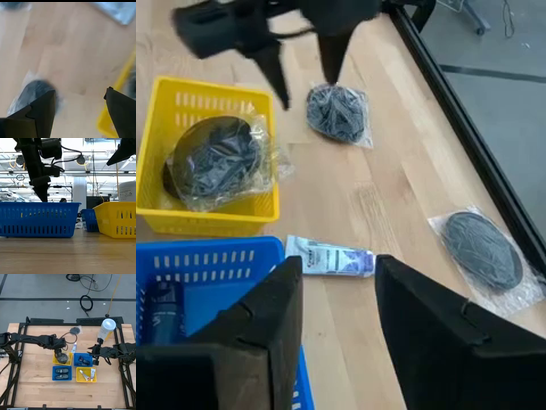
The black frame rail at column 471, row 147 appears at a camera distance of 52.0cm.
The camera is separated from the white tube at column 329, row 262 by 33.7cm.
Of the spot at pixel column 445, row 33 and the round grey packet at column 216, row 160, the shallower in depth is the round grey packet at column 216, row 160.
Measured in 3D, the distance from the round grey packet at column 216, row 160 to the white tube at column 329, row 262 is 13.4cm.
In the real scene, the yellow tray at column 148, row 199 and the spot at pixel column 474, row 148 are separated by 41.1cm, point to point.
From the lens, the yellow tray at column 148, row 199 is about 28.6cm away.
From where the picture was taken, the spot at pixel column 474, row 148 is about 51.4cm away.
